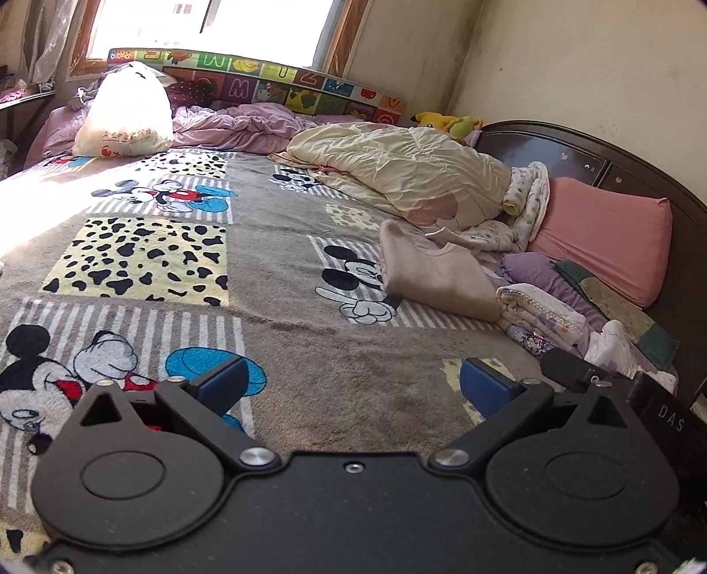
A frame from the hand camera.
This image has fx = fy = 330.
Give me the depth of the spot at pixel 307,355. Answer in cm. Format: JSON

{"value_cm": 40.8}

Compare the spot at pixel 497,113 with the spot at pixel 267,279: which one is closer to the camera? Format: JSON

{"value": "spot at pixel 267,279"}

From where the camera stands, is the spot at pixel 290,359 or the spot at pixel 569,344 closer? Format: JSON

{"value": "spot at pixel 290,359"}

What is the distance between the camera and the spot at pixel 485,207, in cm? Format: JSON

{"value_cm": 103.8}

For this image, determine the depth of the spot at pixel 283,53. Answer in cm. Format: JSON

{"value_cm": 144.4}

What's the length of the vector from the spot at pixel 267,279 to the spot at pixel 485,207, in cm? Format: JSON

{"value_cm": 82.1}

